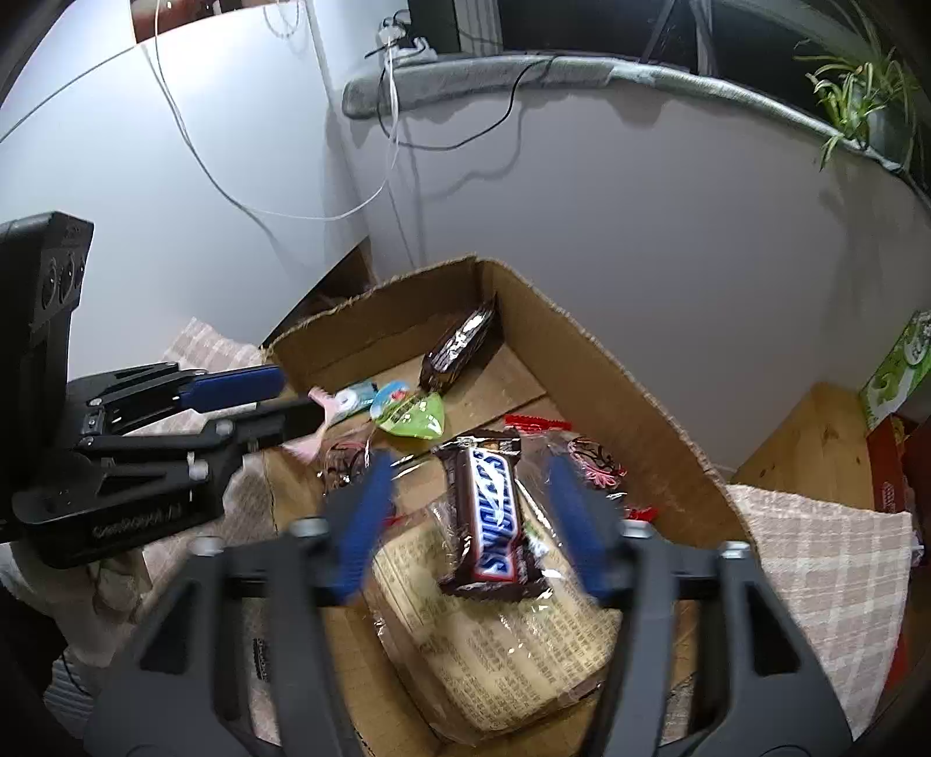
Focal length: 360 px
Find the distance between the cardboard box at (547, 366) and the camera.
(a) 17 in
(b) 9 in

(b)

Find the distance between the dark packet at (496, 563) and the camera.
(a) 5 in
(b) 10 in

(a)

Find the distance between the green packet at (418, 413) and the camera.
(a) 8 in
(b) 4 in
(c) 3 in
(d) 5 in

(a)

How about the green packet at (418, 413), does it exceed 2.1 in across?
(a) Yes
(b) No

(b)

